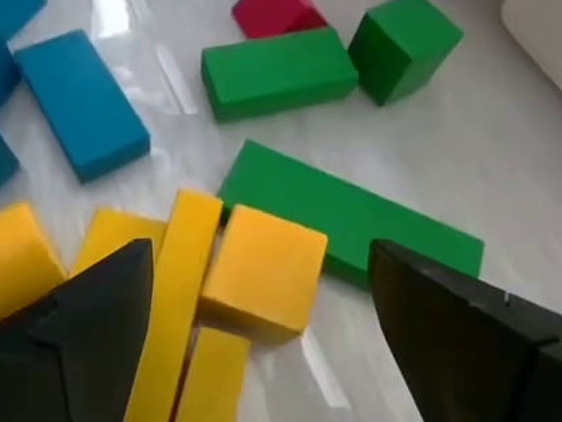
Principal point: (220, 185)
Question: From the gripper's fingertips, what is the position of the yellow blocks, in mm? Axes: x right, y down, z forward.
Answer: [-1, 6, 13]

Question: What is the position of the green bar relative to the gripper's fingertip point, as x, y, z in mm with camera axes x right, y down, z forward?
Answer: [36, -7, 40]

